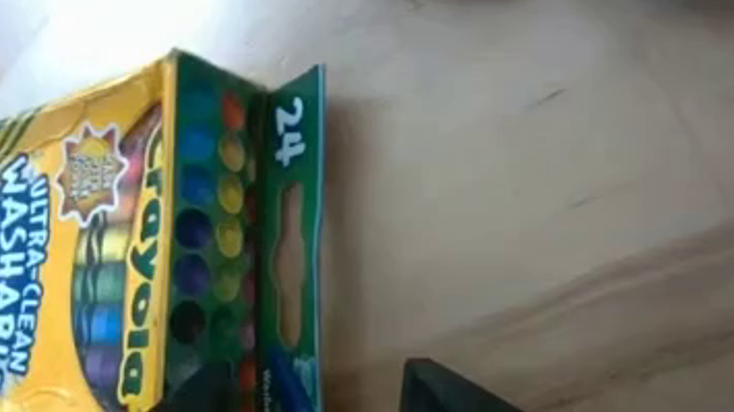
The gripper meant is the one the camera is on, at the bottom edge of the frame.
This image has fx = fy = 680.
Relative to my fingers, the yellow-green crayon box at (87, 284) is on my left.
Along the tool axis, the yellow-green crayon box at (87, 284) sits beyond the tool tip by 1.9 cm.
